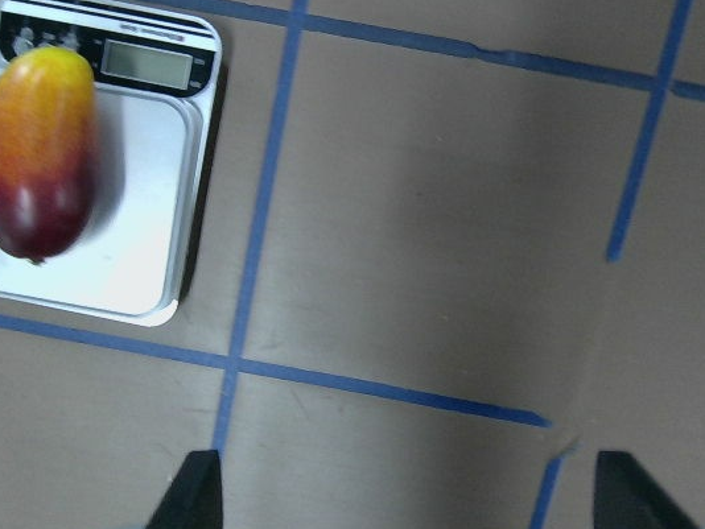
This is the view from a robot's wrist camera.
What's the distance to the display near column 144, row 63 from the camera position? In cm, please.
38.4 cm
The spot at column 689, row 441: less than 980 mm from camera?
yes
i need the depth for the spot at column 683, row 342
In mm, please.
424 mm
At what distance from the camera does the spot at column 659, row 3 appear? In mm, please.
396 mm
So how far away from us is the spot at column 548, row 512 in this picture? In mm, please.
442 mm
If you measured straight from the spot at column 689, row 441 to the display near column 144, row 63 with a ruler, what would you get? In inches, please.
17.7 in
